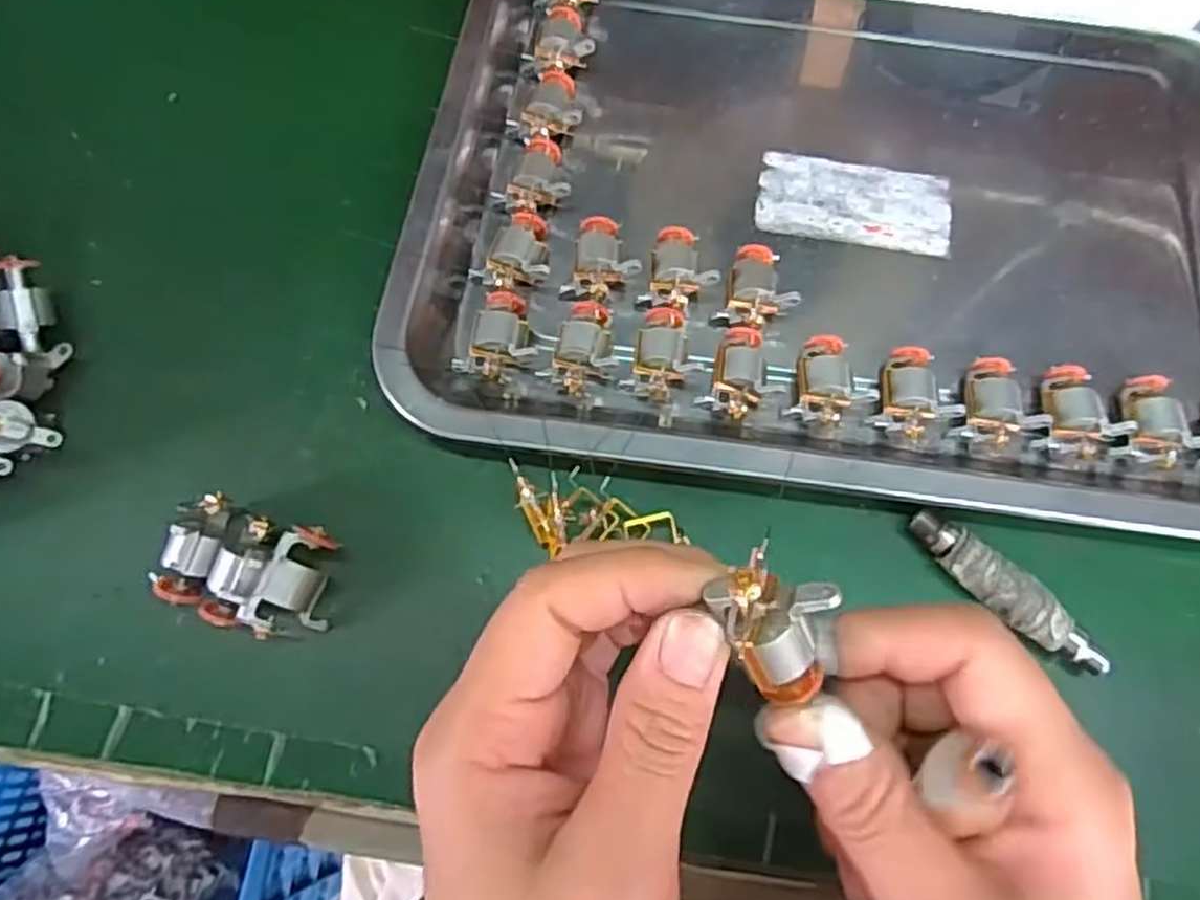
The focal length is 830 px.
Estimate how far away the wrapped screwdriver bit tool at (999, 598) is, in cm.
27.2
